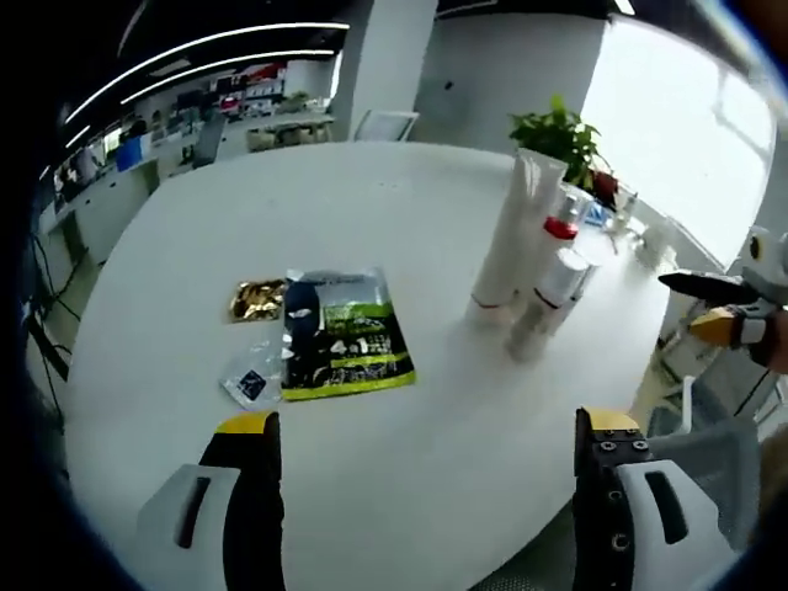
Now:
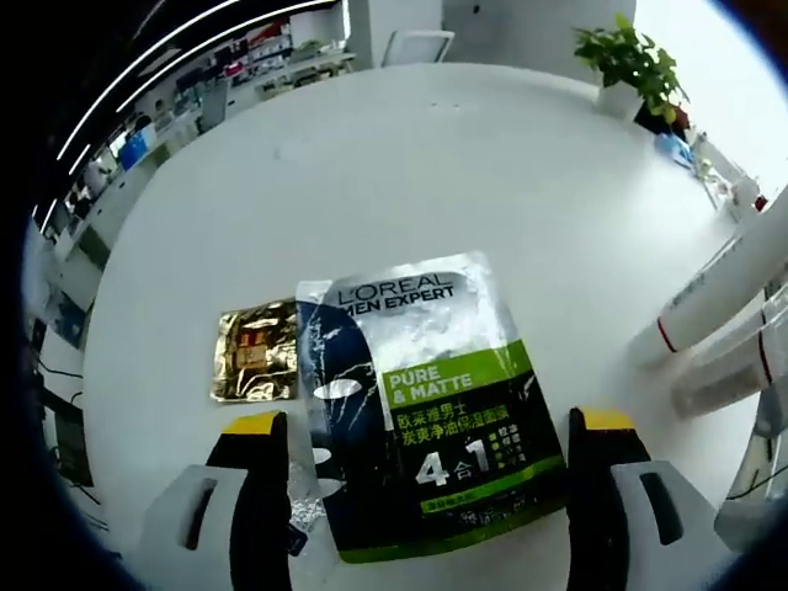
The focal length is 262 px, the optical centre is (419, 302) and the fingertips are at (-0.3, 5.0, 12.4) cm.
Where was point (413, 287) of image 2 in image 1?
[343, 278]
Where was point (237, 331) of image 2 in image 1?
[248, 290]
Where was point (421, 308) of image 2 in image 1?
[346, 286]
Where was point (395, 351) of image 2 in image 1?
[331, 301]
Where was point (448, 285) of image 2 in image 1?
[360, 278]
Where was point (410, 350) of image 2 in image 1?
[338, 301]
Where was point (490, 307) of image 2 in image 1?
[379, 288]
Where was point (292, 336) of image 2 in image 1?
[280, 293]
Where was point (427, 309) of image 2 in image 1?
[349, 286]
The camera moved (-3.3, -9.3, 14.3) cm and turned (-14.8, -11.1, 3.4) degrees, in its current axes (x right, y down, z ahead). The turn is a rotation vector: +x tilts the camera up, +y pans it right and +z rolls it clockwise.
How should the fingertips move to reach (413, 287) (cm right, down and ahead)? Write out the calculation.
In image 1: (343, 278)
Lens distortion: small
Without the rotation = (343, 278) rotated by (14.8, 11.1, -3.4) degrees = (390, 212)
Parallax in y = 212 - 287 = -75 px
Pixels from centre = 212 - 302 = -90 px
Depth = (focal length * move down - pixels from centre * move ahead) / parallax = (262 * (-9.3) - (-90) * 14.3) / (-75) = (-2436.6 - (-1287)) / (-75) = -1149.6 / (-75) = 15.3 cm
Right of the camera = (x - centre x) * depth / focal length = (413 - 419) * 15.3 / 262 = -0.4 cm
Down from the camera = (y - centre y) * depth / focal length = (287 - 302) * 15.3 / 262 = -0.9 cm
Offset = (right, down, depth) - fingertips = (-0.4, -0.9, 15.3) - (-0.3, 5.0, 12.4) = (-0.1, -5.9, 2.9) cm
Between the fingers? no
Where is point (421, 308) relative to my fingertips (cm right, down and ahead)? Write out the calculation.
In image 1: (346, 286)
Lens distortion: small
Without the rotation = (346, 286) rotated by (14.8, 11.1, -3.4) degrees = (394, 220)
Parallax in y = 220 - 308 = -88 px
Pixels from centre = 220 - 302 = -82 px
Depth = (focal length * move down - pixels from centre * move ahead) / parallax = (262 * (-9.3) - (-82) * 14.3) / (-88) = (-2436.6 - (-1172.6)) / (-88) = -1264 / (-88) = 14.4 cm
Right of the camera = (x - centre x) * depth / focal length = (421 - 419) * 14.4 / 262 = 0.1 cm
Down from the camera = (y - centre y) * depth / focal length = (308 - 302) * 14.4 / 262 = 0.3 cm
Offset = (right, down, depth) - fingertips = (0.1, 0.3, 14.4) - (-0.3, 5.0, 12.4) = (0.4, -4.7, 2.0) cm
Between the fingers? no
